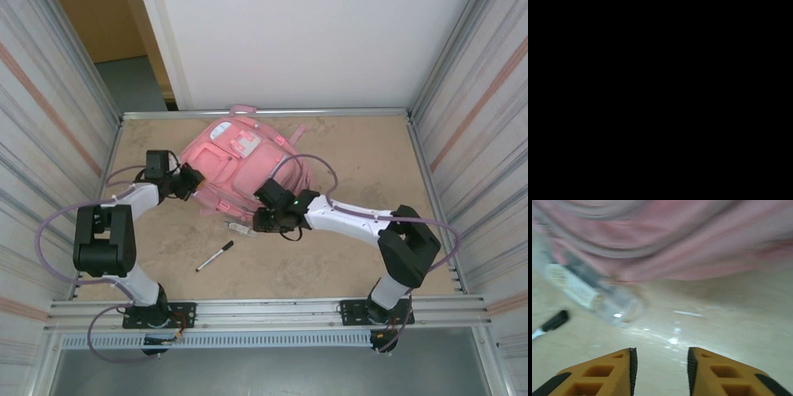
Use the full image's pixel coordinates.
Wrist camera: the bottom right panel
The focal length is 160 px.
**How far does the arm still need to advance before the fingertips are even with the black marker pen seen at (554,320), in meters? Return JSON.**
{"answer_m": 0.094}

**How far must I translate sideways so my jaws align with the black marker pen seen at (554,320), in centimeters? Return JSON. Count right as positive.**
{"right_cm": -13.6}

